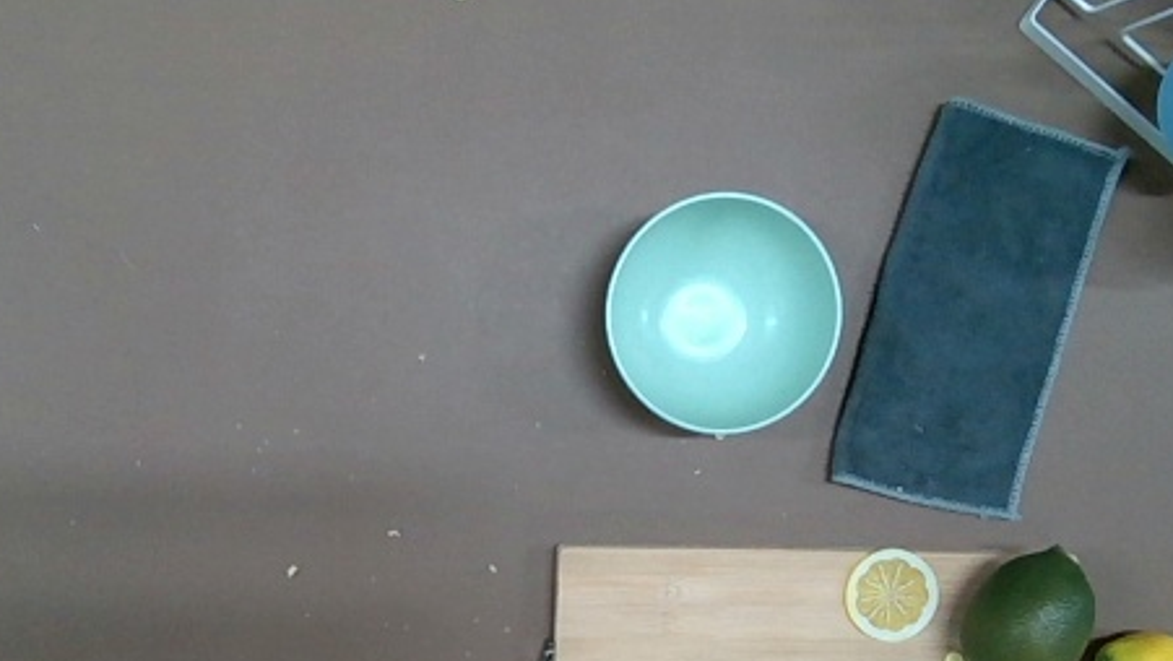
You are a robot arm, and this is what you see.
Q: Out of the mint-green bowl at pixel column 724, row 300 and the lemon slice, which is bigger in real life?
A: mint-green bowl
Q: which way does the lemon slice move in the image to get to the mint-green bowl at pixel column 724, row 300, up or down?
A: up
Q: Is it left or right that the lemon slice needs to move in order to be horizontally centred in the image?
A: left
